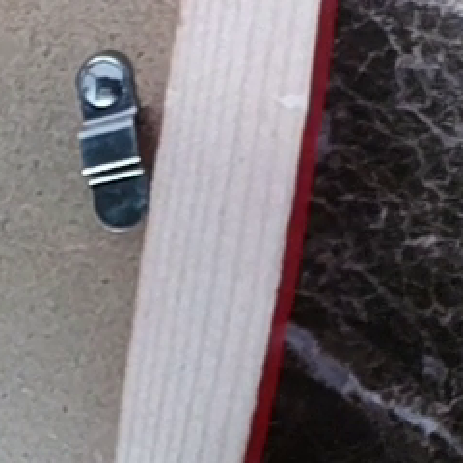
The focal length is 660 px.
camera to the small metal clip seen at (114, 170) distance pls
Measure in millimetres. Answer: 91
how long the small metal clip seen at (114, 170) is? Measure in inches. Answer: 1.0
